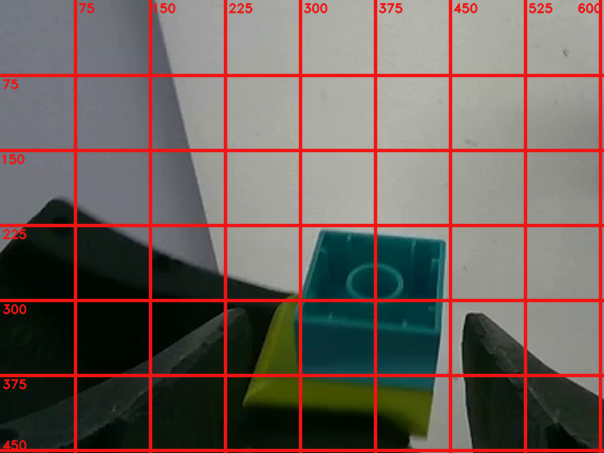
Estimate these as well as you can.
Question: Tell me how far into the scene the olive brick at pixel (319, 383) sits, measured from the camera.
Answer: That's 0.146 meters.

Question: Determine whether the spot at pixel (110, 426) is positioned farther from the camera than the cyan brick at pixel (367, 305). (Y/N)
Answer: N

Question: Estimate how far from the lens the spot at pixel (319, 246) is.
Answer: 0.150 meters from the camera.

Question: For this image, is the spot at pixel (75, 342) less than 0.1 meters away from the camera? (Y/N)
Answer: N

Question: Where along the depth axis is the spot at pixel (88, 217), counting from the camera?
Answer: Estimated at 0.203 meters.

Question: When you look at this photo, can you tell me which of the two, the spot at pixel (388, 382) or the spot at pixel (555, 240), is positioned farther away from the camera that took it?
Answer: Farther: the spot at pixel (555, 240)

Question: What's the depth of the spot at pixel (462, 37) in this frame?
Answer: 0.316 meters or so.

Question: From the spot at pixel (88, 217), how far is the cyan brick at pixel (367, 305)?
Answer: roughly 0.105 meters

